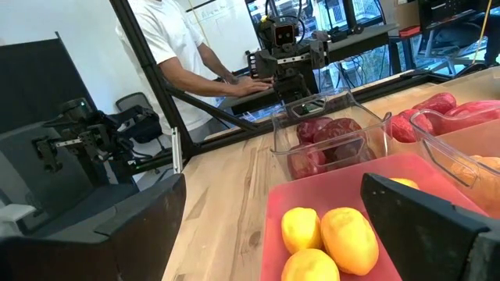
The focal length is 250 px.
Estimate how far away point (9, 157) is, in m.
1.423
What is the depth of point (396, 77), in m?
0.758
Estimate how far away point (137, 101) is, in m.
3.454
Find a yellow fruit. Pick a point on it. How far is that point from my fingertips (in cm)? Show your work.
Where the fingertips would meet: pixel (280, 185), depth ≈ 10.9 cm
Yellow fruit: pixel (309, 266), depth ≈ 22.7 cm
Ahead = object depth - fingertip depth = 22.7 - 10.9 = 11.8 cm
Right of the fingertips ≈ 3.8 cm
Down from the fingertips ≈ 9.4 cm
Total distance = √(ahead² + right² + down²) = √(11.8² + 3.8² + 9.4²) = 15.6 cm
